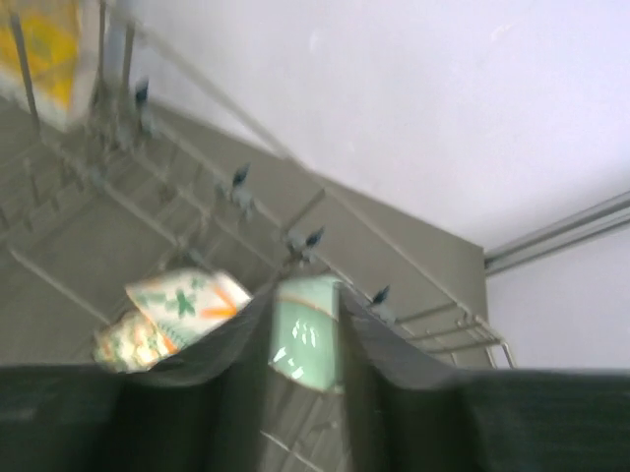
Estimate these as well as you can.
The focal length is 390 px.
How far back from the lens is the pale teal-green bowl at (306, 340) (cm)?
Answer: 35.6 cm
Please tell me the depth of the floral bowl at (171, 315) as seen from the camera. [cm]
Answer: 23.1 cm
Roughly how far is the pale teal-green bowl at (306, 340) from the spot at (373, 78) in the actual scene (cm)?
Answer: 27.2 cm
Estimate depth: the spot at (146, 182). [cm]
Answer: 40.6 cm
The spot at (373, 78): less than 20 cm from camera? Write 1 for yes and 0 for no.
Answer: 0
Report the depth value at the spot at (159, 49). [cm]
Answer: 40.2 cm
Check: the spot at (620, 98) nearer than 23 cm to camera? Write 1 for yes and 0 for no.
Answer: 0
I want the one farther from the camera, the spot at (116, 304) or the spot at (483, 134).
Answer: the spot at (483, 134)
